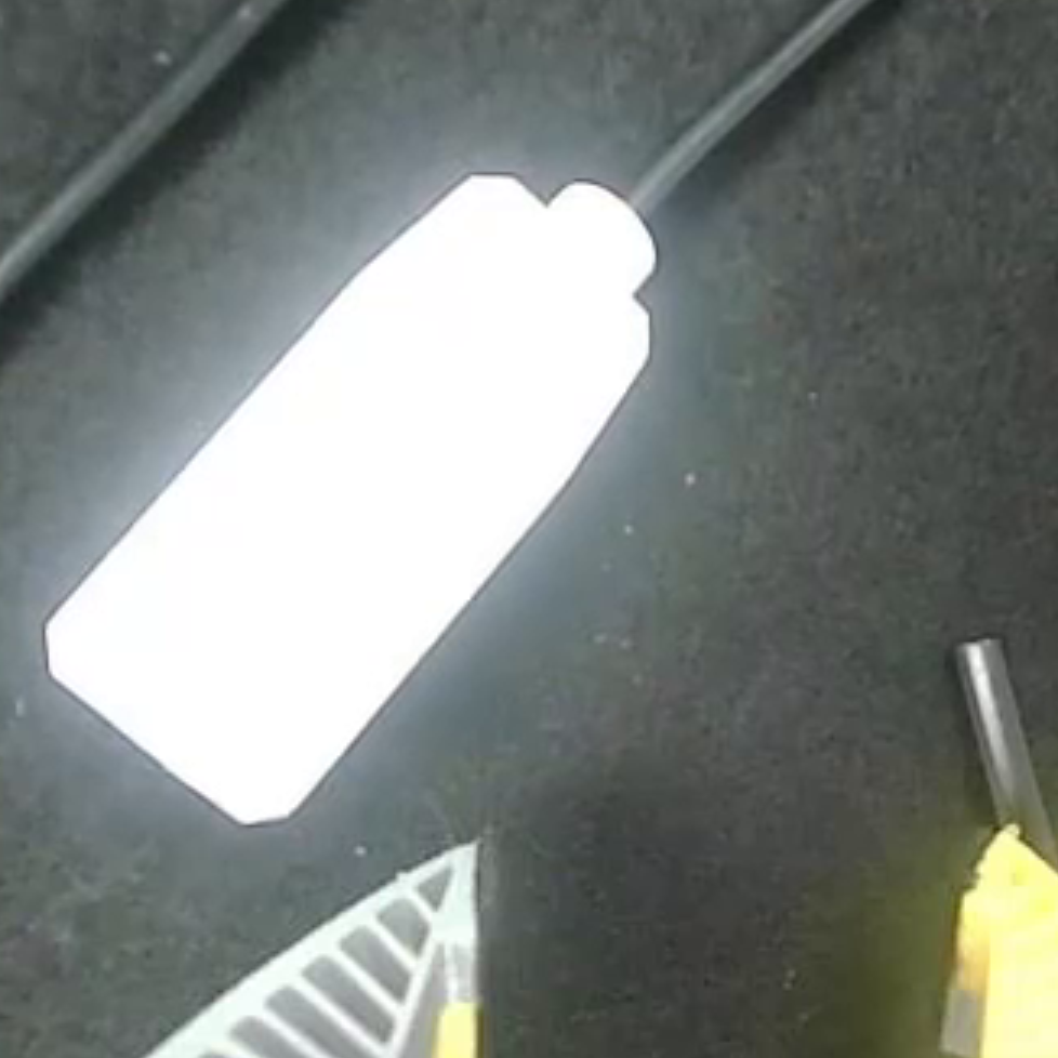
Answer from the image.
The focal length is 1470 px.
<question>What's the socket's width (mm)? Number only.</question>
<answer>21</answer>
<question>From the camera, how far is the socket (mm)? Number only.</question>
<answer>103</answer>
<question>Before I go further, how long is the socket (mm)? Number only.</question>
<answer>55</answer>
